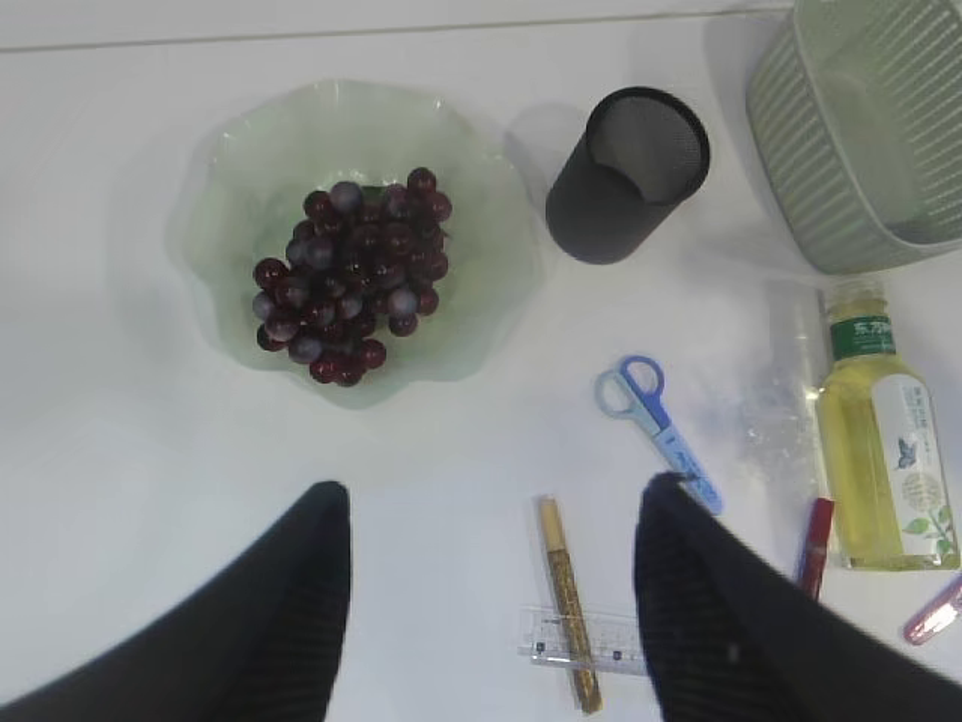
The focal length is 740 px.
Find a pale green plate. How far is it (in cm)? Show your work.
Position in the image: (332, 131)
Edge pixels: (194, 296), (522, 186)
Size in the image = √((522 − 194)² + (296 − 186)²) = 346 px
Real size ≈ 23.2 cm
Distance from the camera = focal length × real size ÷ size in the image = 740 × 23.2 ÷ 346 = 49.6 cm
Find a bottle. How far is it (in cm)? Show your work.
Position in the image: (883, 465)
Edge pixels: (848, 281), (903, 569)
Size in the image = √((903 − 848)² + (569 − 281)²) = 293 px
Real size ≈ 20.3 cm
Distance from the camera = focal length × real size ÷ size in the image = 740 × 20.3 ÷ 293 = 51.3 cm
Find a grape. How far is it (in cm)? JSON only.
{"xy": [268, 271], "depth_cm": 42.1}
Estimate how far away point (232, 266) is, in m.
0.46
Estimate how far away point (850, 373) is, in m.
0.53
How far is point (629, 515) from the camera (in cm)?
50.8
